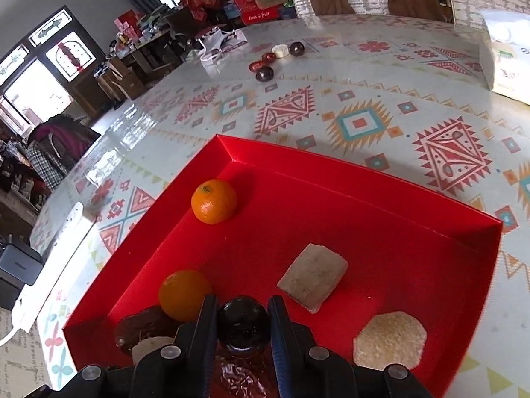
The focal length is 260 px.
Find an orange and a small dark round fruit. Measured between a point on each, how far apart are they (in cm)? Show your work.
Orange: at (214, 200), depth: about 19.1 cm
Small dark round fruit: at (264, 75), depth: about 31.6 cm
Difference in the image plane: about 20.3 cm
Depth difference = 31.6 - 19.1 = 12.5 cm
Total distance = sqrt(difference in the image plane^2 + depth difference^2) = sqrt(20.3^2 + 12.5^2) = 23.8 cm
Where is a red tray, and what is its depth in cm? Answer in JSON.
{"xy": [420, 252], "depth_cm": 12.8}
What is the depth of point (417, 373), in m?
0.10
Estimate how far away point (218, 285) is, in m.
0.18
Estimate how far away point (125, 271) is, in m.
0.21
